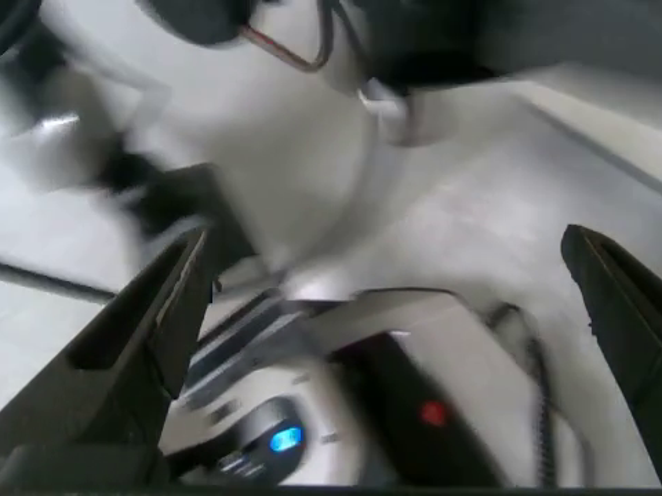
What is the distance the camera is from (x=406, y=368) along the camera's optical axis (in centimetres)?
66.8

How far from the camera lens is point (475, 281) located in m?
0.85

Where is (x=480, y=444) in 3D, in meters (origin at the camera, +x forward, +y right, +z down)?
(0.600, 0.204, 0.268)

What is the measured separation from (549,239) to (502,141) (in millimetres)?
252

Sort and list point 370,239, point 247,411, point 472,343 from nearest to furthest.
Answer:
point 247,411, point 472,343, point 370,239

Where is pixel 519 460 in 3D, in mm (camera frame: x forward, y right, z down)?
(581, 250, 283)

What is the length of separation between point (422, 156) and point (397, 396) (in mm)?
479

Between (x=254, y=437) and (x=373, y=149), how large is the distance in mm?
555

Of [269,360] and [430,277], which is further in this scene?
[430,277]

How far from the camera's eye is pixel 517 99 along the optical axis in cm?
88.0

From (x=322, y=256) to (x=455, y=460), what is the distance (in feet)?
1.66

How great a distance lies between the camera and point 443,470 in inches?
22.67

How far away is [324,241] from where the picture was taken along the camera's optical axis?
0.95m

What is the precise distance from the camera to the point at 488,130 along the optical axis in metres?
0.92

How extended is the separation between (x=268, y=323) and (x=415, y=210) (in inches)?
21.00

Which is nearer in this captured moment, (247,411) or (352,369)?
(247,411)

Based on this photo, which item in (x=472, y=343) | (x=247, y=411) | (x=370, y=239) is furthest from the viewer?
(x=370, y=239)

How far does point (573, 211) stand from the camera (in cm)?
81.7

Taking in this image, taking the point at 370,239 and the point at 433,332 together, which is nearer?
the point at 433,332

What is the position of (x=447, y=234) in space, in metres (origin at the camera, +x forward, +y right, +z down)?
(0.923, 0.244, -0.027)

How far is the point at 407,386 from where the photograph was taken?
652mm

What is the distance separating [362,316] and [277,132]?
34.5 cm

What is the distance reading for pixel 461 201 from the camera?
94.2 centimetres
